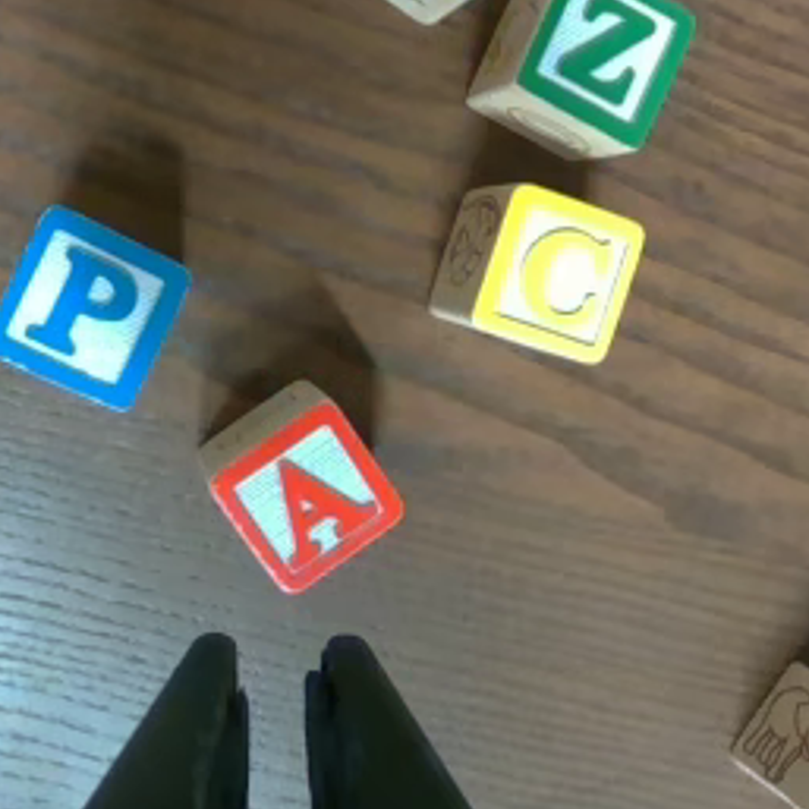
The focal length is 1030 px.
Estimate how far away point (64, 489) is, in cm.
22.4
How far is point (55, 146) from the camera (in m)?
0.22
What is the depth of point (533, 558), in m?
0.24
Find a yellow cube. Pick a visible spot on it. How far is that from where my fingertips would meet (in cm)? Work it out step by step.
Where the fingertips would meet: pixel (258, 693), depth ~ 9.5 cm
Yellow cube: pixel (536, 269), depth ~ 20.3 cm
Ahead = object depth - fingertip depth = 20.3 - 9.5 = 10.8 cm
Right of the fingertips ~ 5.4 cm
Down from the fingertips ~ -4.6 cm
Straight-line distance = sqrt(ahead**2 + right**2 + down**2) = sqrt(10.8**2 + 5.4**2 + (-4.6)**2) = 12.9 cm
